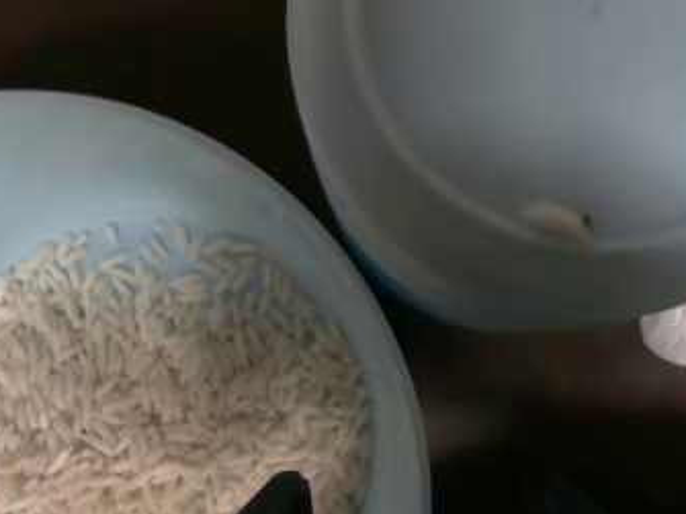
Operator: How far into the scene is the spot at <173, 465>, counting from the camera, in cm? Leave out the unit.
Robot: 13.0
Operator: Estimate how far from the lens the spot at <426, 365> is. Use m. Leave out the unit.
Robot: 0.139
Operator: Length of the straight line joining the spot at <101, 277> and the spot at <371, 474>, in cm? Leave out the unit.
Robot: 6.5
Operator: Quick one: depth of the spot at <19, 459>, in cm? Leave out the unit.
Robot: 13.3
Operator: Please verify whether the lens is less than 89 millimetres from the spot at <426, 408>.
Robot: nope
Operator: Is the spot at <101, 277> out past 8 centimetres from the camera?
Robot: yep
